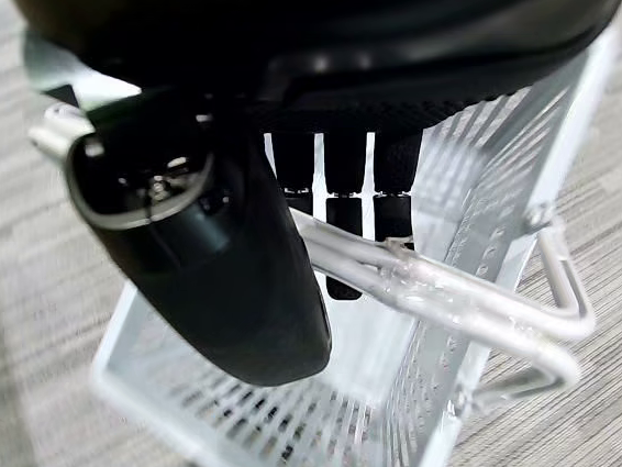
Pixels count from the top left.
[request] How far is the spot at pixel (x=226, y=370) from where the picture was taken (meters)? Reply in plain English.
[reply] The distance between the lens and the spot at pixel (x=226, y=370) is 0.088 m.
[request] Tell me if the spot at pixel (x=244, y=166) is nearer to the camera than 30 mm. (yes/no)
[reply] No.
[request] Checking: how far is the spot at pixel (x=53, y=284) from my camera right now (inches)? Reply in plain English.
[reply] The distance between the lens and the spot at pixel (x=53, y=284) is 27.9 in.
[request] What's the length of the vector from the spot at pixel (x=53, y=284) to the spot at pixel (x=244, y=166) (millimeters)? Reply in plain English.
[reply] The estimated distance from the spot at pixel (x=244, y=166) to the spot at pixel (x=53, y=284) is 847 mm.
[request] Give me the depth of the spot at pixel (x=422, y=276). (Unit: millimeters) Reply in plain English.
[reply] The spot at pixel (x=422, y=276) lies at roughly 114 mm from the camera.
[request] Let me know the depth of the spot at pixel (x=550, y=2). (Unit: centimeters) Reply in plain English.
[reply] Seen from the camera, the spot at pixel (x=550, y=2) lies at a depth of 4.3 cm.
